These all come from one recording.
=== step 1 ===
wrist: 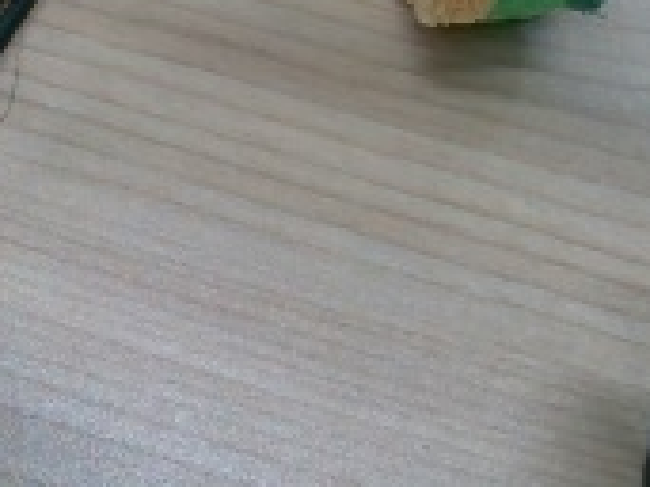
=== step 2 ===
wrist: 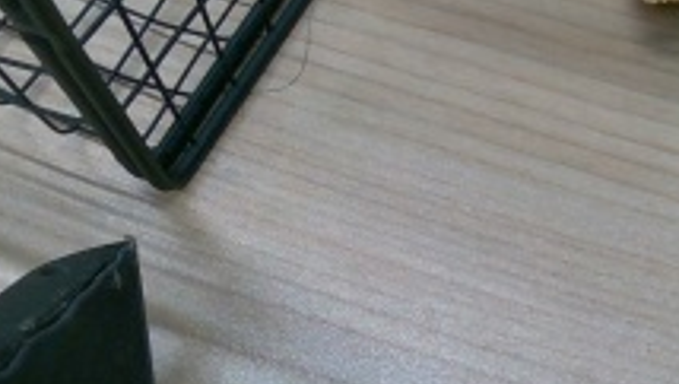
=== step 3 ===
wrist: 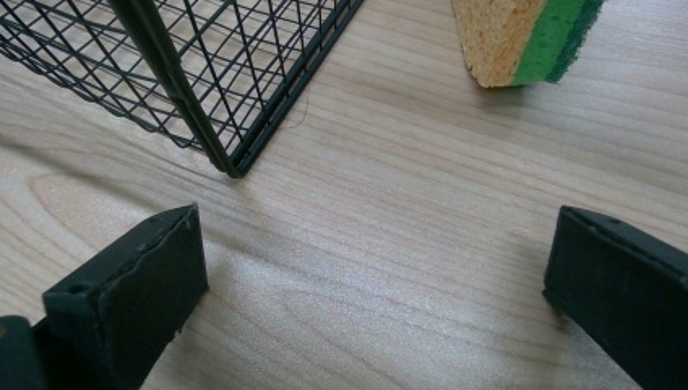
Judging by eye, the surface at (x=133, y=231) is 6.9 centimetres from the camera.
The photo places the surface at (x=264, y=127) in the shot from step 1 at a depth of 11.9 centimetres.
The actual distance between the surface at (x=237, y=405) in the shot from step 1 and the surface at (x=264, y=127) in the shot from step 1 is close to 4.1 centimetres.
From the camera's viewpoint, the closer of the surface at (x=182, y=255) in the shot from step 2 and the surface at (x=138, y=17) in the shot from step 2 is the surface at (x=182, y=255) in the shot from step 2.
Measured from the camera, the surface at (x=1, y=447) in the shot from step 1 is 9.1 centimetres away.
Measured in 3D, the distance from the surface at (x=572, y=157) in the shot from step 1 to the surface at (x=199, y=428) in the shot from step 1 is 6.5 centimetres.
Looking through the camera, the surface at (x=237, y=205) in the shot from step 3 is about 10.6 centimetres away.
